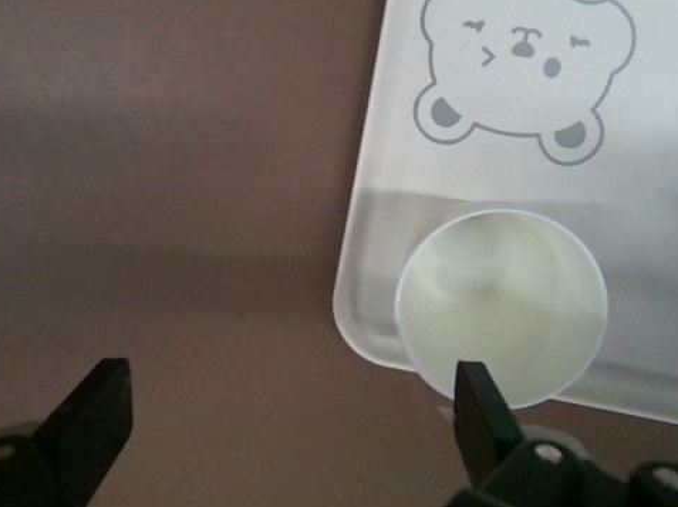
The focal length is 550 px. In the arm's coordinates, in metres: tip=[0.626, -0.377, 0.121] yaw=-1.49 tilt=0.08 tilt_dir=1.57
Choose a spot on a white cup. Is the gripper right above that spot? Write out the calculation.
White cup: pixel (501, 289)
Spot straight below the gripper: (328, 279)
Gap right in the picture ≈ 0.089 m
Gap up in the picture ≈ -0.003 m
Picture right, in the arm's axes = (cos(yaw), sin(yaw)) = (cos(-1.49), sin(-1.49)) = (0.081, -0.997)
Picture up, in the arm's axes = (-sin(yaw), cos(yaw)) = (0.997, 0.081)
Move = gap right * picture right + gap up * picture up = 0.089 * (0.081, -0.997) + (-0.003) * (0.997, 0.081) = (0.004, -0.089) m
Target = tip + move = (0.626, -0.377) + (0.004, -0.089) = (0.630, -0.466) m
Length of the move = sqrt(0.004^2 + (-0.089)^2) = 0.089 m
Lined up (within 0.02 m)? 0.089 >= 0.02, so no
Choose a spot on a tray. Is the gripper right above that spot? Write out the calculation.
Tray: pixel (580, 83)
Spot straight below the gripper: (328, 279)
Gap right in the picture ≈ 0.126 m
Gap up in the picture ≈ 0.100 m
Picture right, in the arm's axes = (cos(yaw), sin(yaw)) = (cos(-1.49), sin(-1.49)) = (0.081, -0.997)
Picture up, in the arm's axes = (-sin(yaw), cos(yaw)) = (0.997, 0.081)
Move = gap right * picture right + gap up * picture up = 0.126 * (0.081, -0.997) + 0.100 * (0.997, 0.081) = (0.110, -0.118) m
Target = tip + move = (0.626, -0.377) + (0.110, -0.118) = (0.736, -0.495) m
Length of the move = sqrt(0.110^2 + (-0.118)^2) = 0.161 m
Lined up (within 0.02 m)? 0.161 >= 0.02, so no
